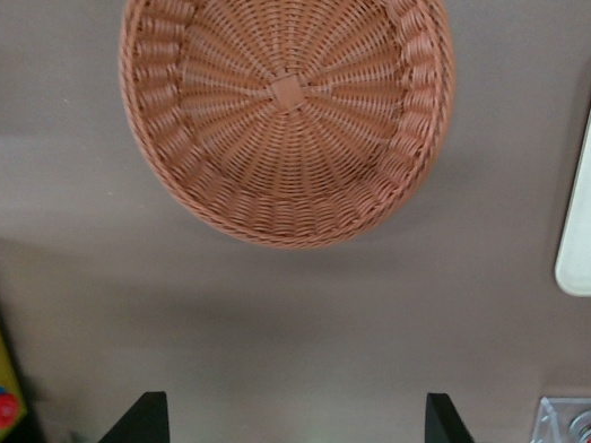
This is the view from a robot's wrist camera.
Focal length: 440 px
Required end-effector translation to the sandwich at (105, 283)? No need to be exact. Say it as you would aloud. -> Not in frame
